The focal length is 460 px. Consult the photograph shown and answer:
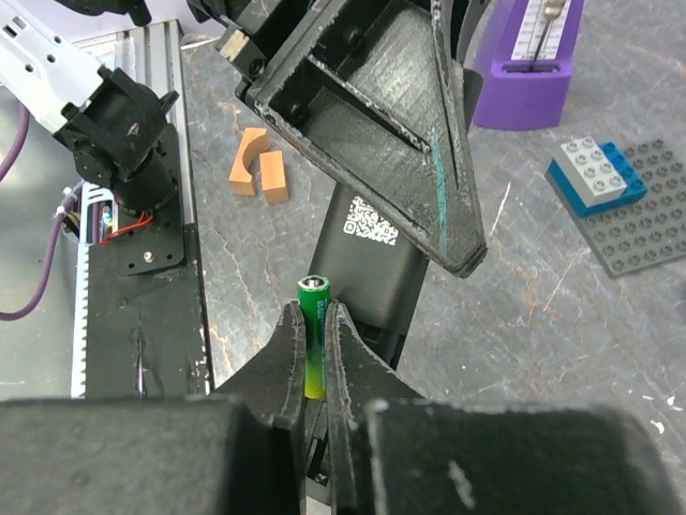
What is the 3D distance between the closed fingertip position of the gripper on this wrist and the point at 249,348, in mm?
296

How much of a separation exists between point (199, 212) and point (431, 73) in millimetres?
399

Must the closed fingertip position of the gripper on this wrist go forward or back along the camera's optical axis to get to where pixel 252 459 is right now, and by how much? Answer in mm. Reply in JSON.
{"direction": "back", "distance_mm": 107}

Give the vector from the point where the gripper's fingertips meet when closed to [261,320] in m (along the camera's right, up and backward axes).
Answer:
(-0.070, -0.042, -0.290)

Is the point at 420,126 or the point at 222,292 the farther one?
the point at 222,292

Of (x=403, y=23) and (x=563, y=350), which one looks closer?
(x=403, y=23)

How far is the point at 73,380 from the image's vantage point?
0.418 meters

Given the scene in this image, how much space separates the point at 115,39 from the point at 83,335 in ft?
1.484

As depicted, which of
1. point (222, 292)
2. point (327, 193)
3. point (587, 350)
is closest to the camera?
point (587, 350)

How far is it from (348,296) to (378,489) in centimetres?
11.8

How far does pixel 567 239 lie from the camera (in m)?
0.461

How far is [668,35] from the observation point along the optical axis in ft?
1.912

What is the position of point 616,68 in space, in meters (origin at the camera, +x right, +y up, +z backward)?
(0.326, 0.226, -0.563)

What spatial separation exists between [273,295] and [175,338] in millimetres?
102

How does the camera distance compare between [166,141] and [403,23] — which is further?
[166,141]

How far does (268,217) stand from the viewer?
49.3cm

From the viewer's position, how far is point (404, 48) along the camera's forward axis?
151 millimetres

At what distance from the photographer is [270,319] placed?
43.9 centimetres

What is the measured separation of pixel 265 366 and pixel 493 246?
406mm

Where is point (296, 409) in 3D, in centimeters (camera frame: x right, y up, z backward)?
(-0.7, -2.3, -6.9)

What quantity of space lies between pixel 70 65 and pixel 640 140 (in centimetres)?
56.2

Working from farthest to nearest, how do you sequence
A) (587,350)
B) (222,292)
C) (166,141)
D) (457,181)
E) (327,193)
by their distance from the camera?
(166,141) → (327,193) → (222,292) → (587,350) → (457,181)

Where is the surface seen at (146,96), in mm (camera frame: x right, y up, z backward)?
(-174, 143, -401)

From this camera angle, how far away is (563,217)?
0.473 metres

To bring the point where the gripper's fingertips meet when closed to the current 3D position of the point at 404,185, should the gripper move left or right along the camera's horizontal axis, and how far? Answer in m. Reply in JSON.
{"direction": "right", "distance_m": 0.027}

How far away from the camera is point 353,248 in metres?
0.155

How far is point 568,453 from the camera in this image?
3.2 cm
